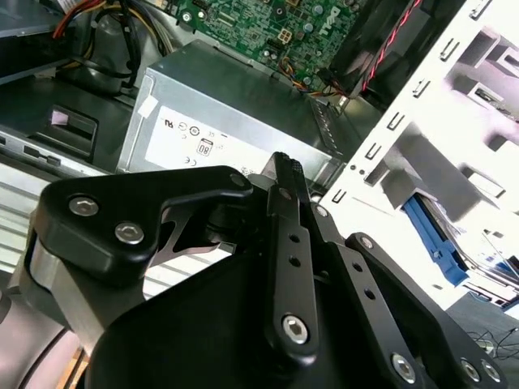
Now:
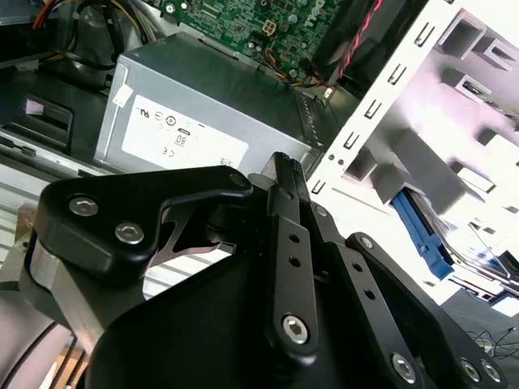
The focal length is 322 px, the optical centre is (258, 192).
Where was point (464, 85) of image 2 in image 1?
[476, 92]
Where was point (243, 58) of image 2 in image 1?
[258, 66]
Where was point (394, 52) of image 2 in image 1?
[418, 66]
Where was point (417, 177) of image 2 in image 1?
[428, 183]
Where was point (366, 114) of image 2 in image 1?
[389, 126]
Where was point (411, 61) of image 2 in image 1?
[435, 76]
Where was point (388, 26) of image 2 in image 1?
[412, 40]
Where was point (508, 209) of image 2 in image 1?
[517, 213]
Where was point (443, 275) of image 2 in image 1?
[457, 281]
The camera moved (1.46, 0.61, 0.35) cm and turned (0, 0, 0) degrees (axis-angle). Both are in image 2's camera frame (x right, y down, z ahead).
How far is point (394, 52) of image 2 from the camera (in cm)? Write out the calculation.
In image 1: (418, 66)
Lens distortion: small
Corrected for the turn = (418, 66) rotated by (0, 0, 0) degrees = (418, 66)
Disparity in x = 418 - 394 = 24 px
Pixels from centre = 418 - 258 = 160 px
Depth = (focal length · move right - pixels from centre · move ahead) / disparity = (322 · 1.46 - 160 · 0.35) / 24 = (470.12 - 56) / 24 = 414.12 / 24 = 17.3 cm
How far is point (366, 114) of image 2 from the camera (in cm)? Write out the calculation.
In image 1: (389, 126)
Lens distortion: small
Corrected for the turn = (389, 126) rotated by (0, 0, 0) degrees = (389, 126)
Disparity in x = 389 - 366 = 23 px
Pixels from centre = 389 - 258 = 131 px
Depth = (focal length · move right - pixels from centre · move ahead) / disparity = (322 · 1.46 - 131 · 0.35) / 23 = (470.12 - 45.85) / 23 = 424.27 / 23 = 18.4 cm
